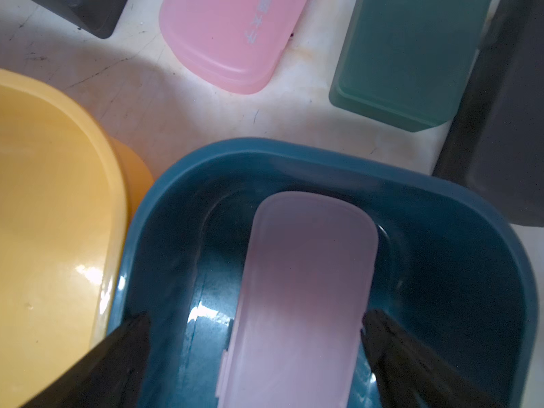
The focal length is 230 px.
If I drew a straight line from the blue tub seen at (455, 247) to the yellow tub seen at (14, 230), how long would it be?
Approximately 26.9 centimeters.
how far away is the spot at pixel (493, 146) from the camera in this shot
Approximately 14.6 centimeters.
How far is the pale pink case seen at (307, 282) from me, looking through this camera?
Approximately 14.2 centimeters.
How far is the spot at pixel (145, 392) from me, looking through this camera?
Approximately 12.0 centimeters.
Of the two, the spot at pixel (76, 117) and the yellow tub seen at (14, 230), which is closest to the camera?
The spot at pixel (76, 117).
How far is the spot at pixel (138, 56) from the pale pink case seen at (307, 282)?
Approximately 18.0 centimeters.
